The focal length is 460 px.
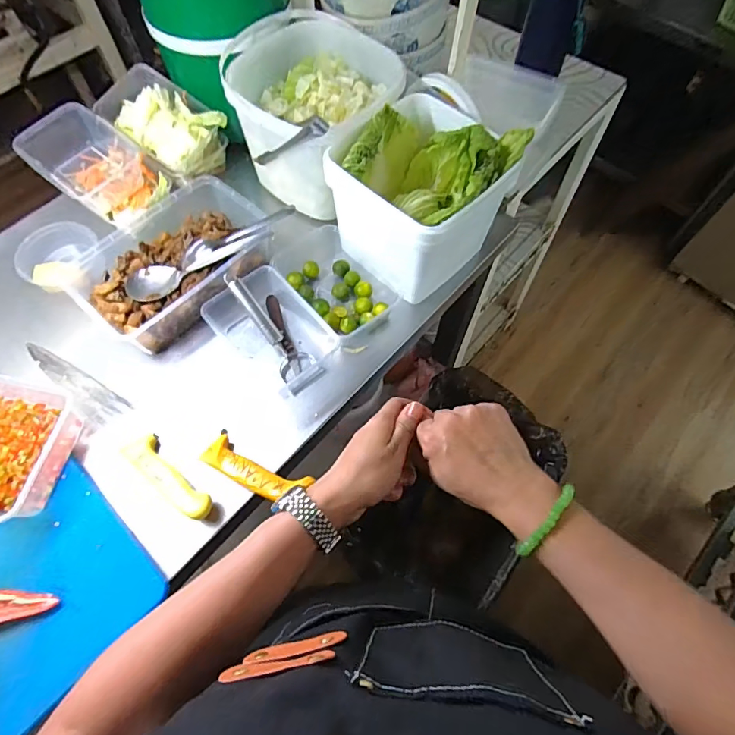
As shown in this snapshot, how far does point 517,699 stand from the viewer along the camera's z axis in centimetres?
22.6

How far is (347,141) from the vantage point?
570 mm

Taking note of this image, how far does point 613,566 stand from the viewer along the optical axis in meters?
0.307

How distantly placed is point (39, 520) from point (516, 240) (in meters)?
1.107

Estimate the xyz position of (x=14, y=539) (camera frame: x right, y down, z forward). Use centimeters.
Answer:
(-39.2, 19.1, 50.7)

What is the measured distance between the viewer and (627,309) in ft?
5.283

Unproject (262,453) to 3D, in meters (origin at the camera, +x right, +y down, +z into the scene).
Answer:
(-0.131, 0.107, 0.572)

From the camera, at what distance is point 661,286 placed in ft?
5.339

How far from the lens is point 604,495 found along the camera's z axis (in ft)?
4.243

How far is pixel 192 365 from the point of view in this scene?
640 mm

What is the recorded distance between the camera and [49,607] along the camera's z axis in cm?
47.1

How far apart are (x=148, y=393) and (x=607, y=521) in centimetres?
121.9

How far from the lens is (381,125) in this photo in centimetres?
58.4

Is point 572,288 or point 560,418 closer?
point 560,418

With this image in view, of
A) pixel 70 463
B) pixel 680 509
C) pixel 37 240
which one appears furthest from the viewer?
pixel 680 509

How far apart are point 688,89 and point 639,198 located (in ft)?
1.155

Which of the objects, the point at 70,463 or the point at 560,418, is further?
the point at 560,418

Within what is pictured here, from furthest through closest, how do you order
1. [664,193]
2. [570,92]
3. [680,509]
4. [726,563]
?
[664,193], [680,509], [726,563], [570,92]

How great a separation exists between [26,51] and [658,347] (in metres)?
2.325

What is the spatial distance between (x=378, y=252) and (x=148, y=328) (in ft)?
1.049

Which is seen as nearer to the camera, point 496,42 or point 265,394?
point 265,394

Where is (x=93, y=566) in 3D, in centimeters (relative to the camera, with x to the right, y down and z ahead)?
(-30.0, 21.7, 50.0)

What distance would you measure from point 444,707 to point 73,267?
0.677m
